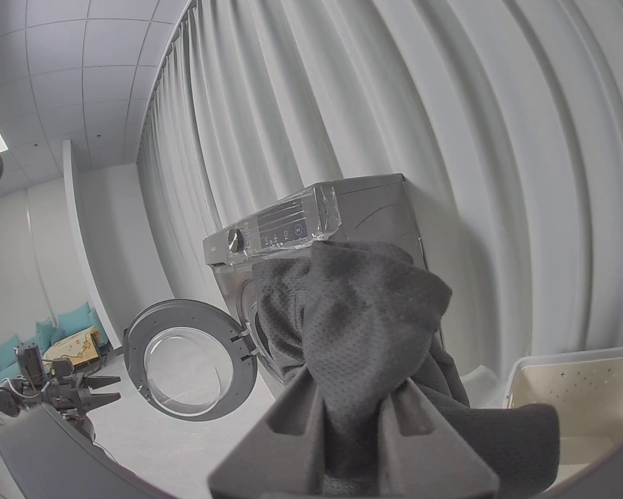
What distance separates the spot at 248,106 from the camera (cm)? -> Approximately 109.8cm.
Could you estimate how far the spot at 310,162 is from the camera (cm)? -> Looks like 90.6cm.
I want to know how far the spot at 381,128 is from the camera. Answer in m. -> Looks like 0.689m.
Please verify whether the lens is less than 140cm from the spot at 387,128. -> yes
